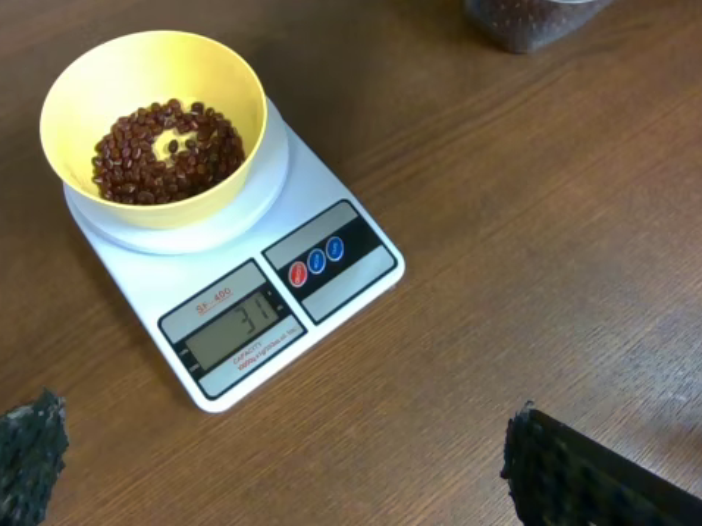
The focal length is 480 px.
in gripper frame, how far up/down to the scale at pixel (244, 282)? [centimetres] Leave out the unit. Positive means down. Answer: 6
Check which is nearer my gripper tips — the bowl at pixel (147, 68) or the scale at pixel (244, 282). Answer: scale
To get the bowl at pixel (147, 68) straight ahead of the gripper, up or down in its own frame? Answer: up
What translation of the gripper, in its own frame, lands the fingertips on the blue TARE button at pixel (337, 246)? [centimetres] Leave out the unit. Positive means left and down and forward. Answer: [-3, 5, 20]
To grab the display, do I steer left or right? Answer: left
